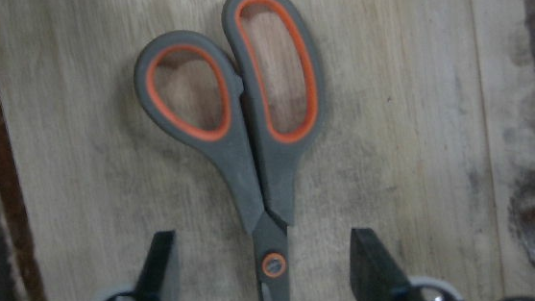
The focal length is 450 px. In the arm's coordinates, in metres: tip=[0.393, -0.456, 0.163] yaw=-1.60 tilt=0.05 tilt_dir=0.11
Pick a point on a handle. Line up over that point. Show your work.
Handle: pixel (279, 150)
Spot straight below the gripper: (258, 217)
Error right in the picture ~ 0.009 m
Error up in the picture ~ 0.030 m
Picture right, in the arm's axes = (cos(yaw), sin(yaw)) = (cos(-1.60), sin(-1.60)) = (-0.029, -1.000)
Picture up, in the arm's axes = (-sin(yaw), cos(yaw)) = (1.000, -0.029)
Move = error right * picture right + error up * picture up = 0.009 * (-0.029, -1.000) + 0.030 * (1.000, -0.029) = (0.030, -0.010) m
Target = tip + move = (0.393, -0.456) + (0.030, -0.010) = (0.423, -0.466) m
Distance to move = sqrt(0.030**2 + (-0.010)**2) = 0.032 m
Lined up already (within 0.02 m)? 0.032 >= 0.02, so no
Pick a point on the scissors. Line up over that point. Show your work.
Scissors: pixel (256, 162)
Spot straight below the gripper: (258, 217)
Error right in the picture ~ -0.001 m
Error up in the picture ~ 0.025 m
Picture right, in the arm's axes = (cos(yaw), sin(yaw)) = (cos(-1.60), sin(-1.60)) = (-0.029, -1.000)
Picture up, in the arm's axes = (-sin(yaw), cos(yaw)) = (1.000, -0.029)
Move = error right * picture right + error up * picture up = -0.001 * (-0.029, -1.000) + 0.025 * (1.000, -0.029) = (0.025, 0.000) m
Target = tip + move = (0.393, -0.456) + (0.025, 0.000) = (0.418, -0.456) m
Distance to move = sqrt(0.025**2 + 0.000**2) = 0.025 m
Lined up already (within 0.02 m)? 0.025 >= 0.02, so no
